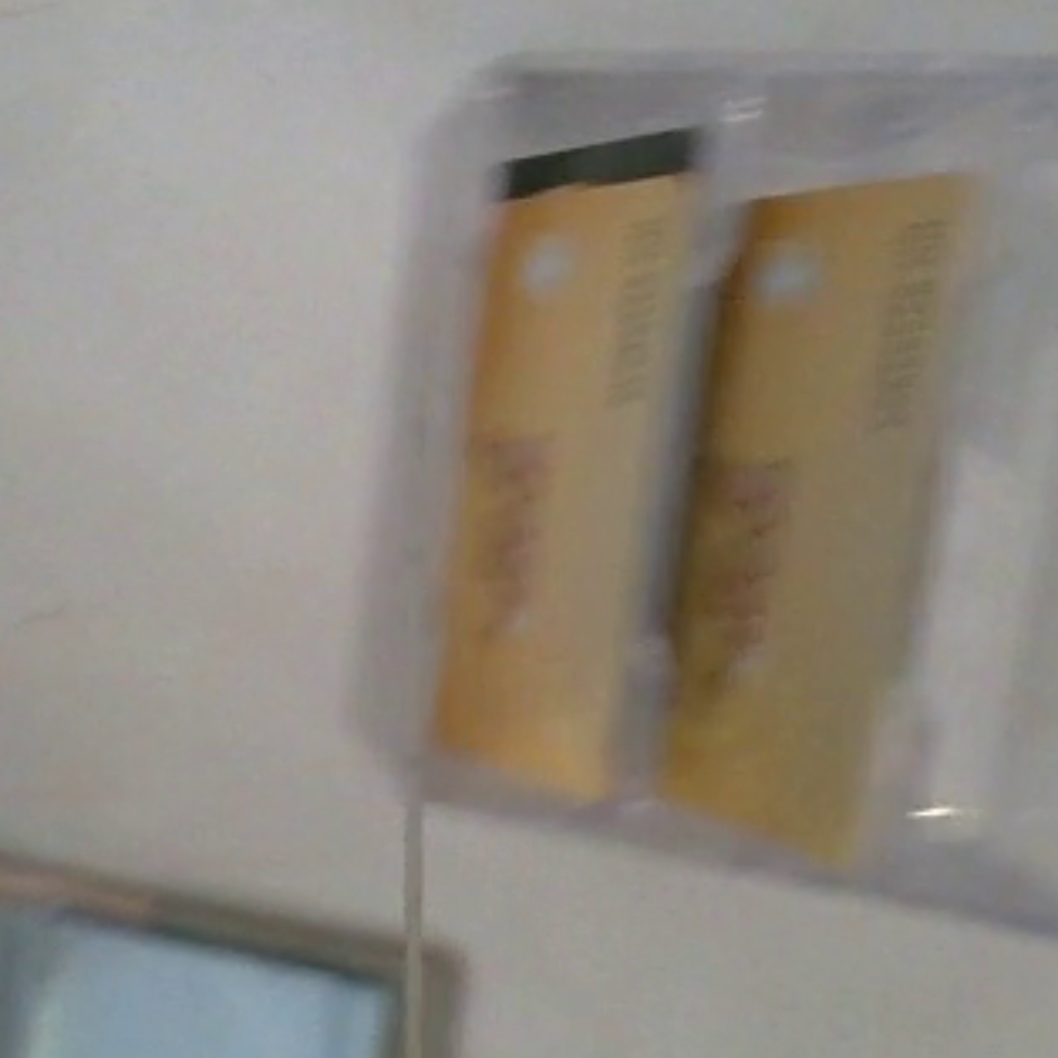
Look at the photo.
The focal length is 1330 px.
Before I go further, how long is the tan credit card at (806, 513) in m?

close to 0.088 metres

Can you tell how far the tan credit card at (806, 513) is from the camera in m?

It's 0.180 metres away.

